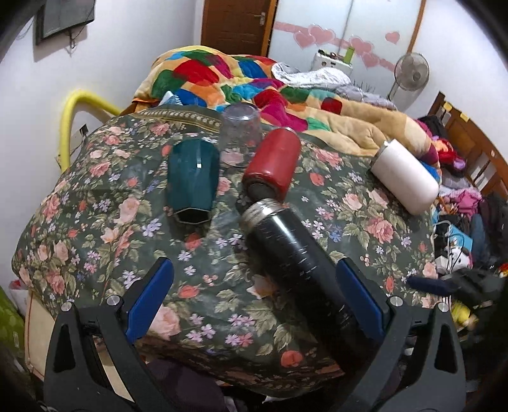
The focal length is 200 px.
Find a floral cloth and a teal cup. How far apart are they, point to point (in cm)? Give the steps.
Floral cloth: pixel (101, 229), depth ≈ 25.6 cm
Teal cup: pixel (194, 159), depth ≈ 21.3 cm
Offset in the image plane ≈ 21.4 cm
Depth offset = 25.6 - 21.3 = 4.3 cm
Distance = sqrt(offset in the image plane^2 + depth offset^2) = sqrt(21.4^2 + 4.3^2) = 21.8 cm
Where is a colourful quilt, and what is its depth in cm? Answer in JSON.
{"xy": [203, 76], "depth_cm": 56.5}
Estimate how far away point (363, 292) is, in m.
0.073
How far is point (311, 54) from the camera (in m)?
1.506
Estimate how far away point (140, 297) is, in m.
0.072
